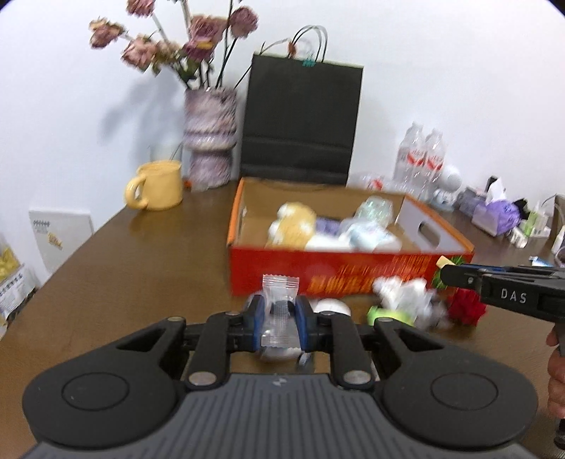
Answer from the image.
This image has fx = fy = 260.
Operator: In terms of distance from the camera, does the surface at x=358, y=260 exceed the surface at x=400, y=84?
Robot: nope
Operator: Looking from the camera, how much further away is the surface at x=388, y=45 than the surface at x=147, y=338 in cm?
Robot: 45.7 centimeters
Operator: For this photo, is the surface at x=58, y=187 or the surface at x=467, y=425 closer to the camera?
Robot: the surface at x=467, y=425
